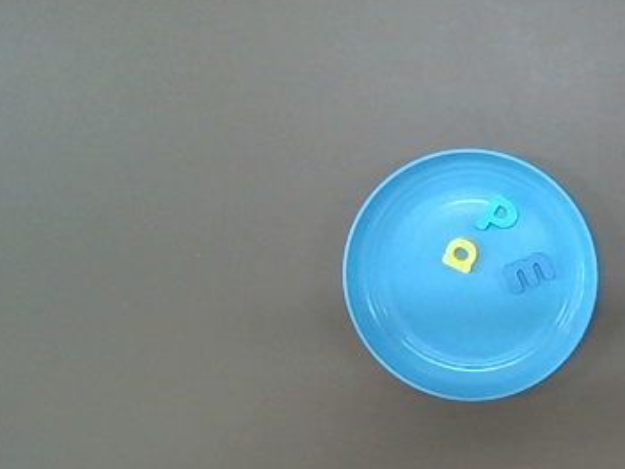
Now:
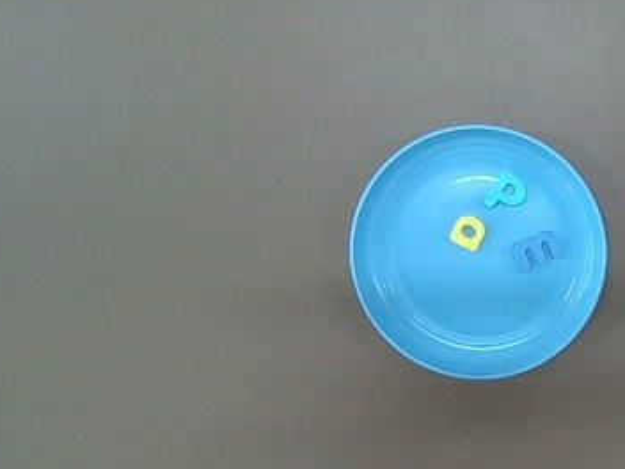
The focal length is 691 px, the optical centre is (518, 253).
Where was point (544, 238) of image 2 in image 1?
[535, 260]
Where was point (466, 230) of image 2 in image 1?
[458, 252]
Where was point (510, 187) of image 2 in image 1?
[501, 209]
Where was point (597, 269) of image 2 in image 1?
[588, 290]
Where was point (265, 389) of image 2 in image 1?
[259, 412]
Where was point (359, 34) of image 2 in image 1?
[352, 60]
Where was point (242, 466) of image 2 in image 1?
out of view
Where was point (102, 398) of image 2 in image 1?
[95, 422]
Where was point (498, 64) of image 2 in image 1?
[488, 89]
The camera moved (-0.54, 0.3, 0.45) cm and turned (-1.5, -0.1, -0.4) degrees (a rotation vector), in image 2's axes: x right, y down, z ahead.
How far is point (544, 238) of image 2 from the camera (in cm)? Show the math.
In image 1: (535, 260)
Lens distortion: small
With the camera's turn undone = (535, 260) rotated by (1.5, 0.1, 0.4) degrees = (536, 242)
Parallax in x = 536 - 544 = -8 px, too small to triangulate
Depth ≈ 54.4 cm
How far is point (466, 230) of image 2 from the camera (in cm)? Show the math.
In image 1: (458, 252)
Lens distortion: small
With the camera's turn undone = (458, 252) rotated by (1.5, 0.1, 0.4) degrees = (459, 233)
Parallax in x = 459 - 466 = -7 px, too small to triangulate
Depth ≈ 54.7 cm
